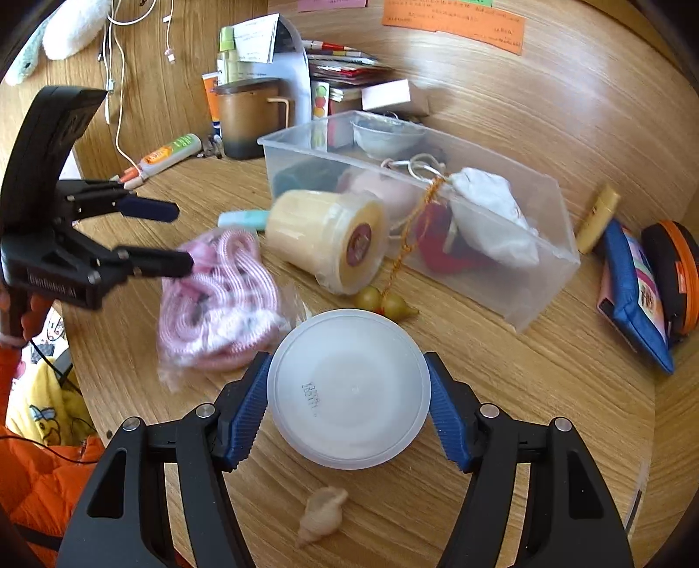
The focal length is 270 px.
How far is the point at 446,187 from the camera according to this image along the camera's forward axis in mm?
162

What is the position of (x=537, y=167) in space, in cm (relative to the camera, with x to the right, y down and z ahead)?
(26.6, -17.0, 27.5)

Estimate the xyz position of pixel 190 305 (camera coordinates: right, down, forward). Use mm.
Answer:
(-94, 9, 146)

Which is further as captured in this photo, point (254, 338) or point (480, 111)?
point (480, 111)

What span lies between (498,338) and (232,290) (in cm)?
18.3

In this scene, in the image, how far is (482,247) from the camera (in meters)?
0.154

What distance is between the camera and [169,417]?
121mm

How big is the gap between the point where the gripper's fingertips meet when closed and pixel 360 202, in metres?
0.090

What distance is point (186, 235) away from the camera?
226 millimetres

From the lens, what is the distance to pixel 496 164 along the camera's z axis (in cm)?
23.3

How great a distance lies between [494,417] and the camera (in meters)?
0.067

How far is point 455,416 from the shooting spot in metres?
0.072

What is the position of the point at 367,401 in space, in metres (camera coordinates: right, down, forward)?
(0.008, 0.041, 0.094)

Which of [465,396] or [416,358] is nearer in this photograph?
[465,396]

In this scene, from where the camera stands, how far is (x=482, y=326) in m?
0.179

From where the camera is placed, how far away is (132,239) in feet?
0.726

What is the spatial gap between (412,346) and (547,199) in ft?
0.784

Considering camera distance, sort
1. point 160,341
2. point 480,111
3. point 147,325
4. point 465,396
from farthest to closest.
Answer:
1. point 480,111
2. point 147,325
3. point 160,341
4. point 465,396

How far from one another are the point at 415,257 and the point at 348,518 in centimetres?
17.6

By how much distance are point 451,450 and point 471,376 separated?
0.316ft

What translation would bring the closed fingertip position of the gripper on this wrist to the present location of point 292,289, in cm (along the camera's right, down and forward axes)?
(-3.8, -3.7, 6.1)

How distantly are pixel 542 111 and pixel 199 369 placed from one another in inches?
17.85

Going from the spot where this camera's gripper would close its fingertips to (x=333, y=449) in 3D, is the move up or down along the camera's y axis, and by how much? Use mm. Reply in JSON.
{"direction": "down", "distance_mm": 20}

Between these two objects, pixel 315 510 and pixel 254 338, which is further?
pixel 254 338

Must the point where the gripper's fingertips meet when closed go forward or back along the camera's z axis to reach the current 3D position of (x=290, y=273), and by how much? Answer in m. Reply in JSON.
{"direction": "forward", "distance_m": 0.071}

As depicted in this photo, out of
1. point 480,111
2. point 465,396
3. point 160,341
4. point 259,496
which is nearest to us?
point 465,396

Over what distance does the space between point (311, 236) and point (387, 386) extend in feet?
0.300
